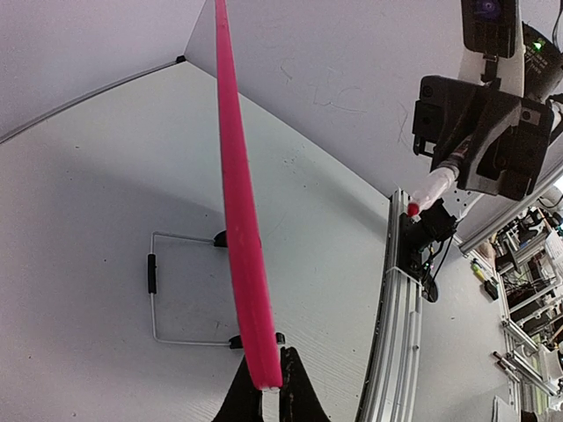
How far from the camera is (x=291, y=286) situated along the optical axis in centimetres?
46.4

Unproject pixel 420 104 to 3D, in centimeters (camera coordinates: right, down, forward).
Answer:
(10.4, -7.2, 18.8)

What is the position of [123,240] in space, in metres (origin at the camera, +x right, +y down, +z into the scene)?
(-0.207, 0.048, 0.376)

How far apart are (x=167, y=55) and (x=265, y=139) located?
0.386 m

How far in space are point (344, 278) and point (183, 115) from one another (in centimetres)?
46.8

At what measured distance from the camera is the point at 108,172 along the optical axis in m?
0.429

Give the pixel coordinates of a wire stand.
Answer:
(151, 285)

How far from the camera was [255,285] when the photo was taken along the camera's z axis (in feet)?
0.174

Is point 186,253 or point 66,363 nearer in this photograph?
point 66,363

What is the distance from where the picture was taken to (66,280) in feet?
0.987

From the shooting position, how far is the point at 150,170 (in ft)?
1.553

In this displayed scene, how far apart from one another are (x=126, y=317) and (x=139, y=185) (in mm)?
214

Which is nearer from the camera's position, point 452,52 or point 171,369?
point 171,369

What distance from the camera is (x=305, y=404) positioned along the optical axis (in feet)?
0.198

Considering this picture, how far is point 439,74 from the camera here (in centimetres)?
59.8

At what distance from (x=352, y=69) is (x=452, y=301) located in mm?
632

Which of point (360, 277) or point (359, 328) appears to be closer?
point (359, 328)

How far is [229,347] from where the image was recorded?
1.159ft
